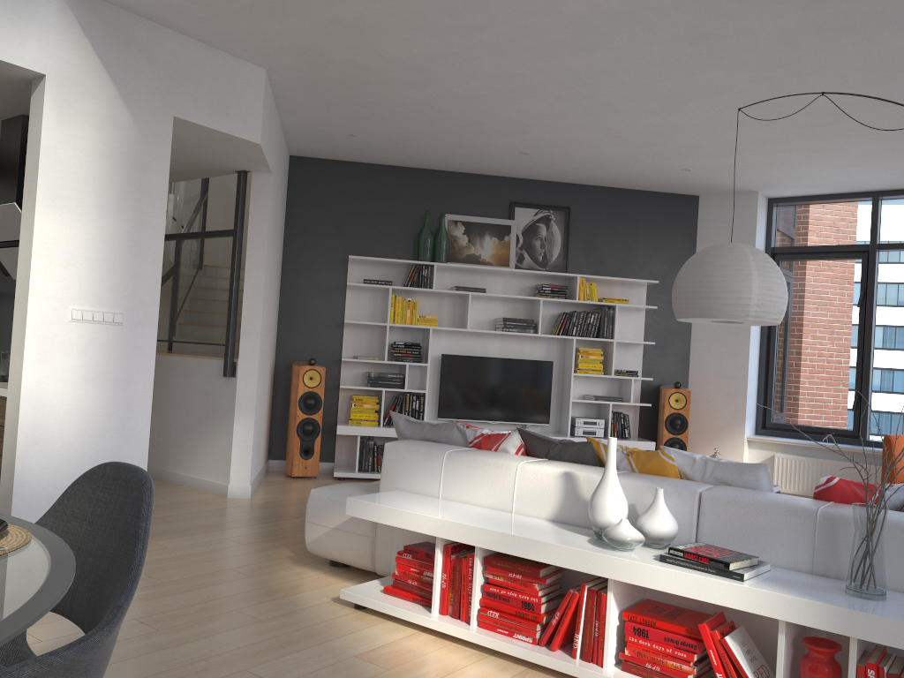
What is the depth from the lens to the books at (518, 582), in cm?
321.3
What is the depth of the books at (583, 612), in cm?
299.2
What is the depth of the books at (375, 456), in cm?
727.4
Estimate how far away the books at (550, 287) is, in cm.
763.9
